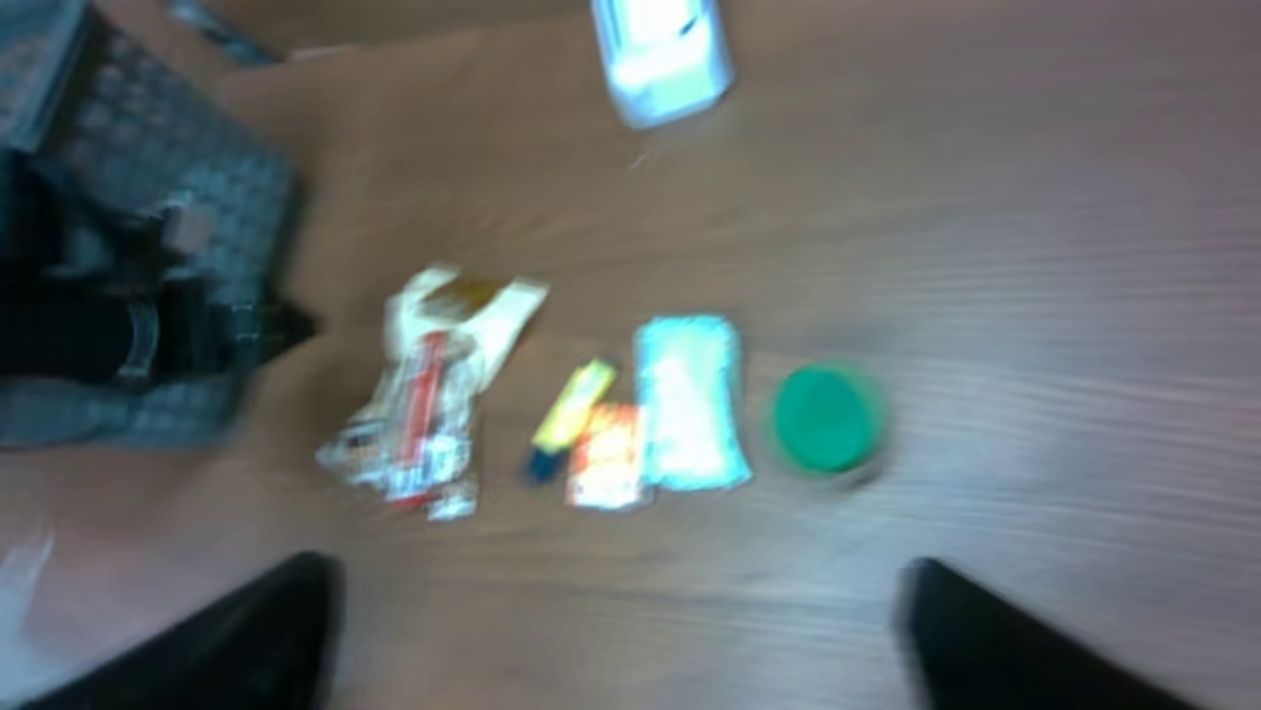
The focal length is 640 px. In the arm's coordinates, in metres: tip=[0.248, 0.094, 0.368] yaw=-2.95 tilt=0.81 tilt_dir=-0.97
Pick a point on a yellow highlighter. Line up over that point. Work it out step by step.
Yellow highlighter: pixel (588, 383)
Where the gripper would land: (844, 559)
Gap right in the picture ~ -0.191 m
Gap up in the picture ~ 0.138 m
Picture right, in the arm's axes = (cos(yaw), sin(yaw)) = (cos(-2.95), sin(-2.95)) = (-0.982, -0.190)
Picture up, in the arm's axes = (-sin(yaw), cos(yaw)) = (0.190, -0.982)
Move = gap right * picture right + gap up * picture up = -0.191 * (-0.982, -0.190) + 0.138 * (0.190, -0.982) = (0.214, -0.099) m
Goal = tip + move = (0.248, 0.094) + (0.214, -0.099) = (0.462, -0.005) m
Length of the move = sqrt(0.214**2 + (-0.099)**2) = 0.236 m
Lined up already (within 0.02 m)? 0.236 >= 0.02, so no
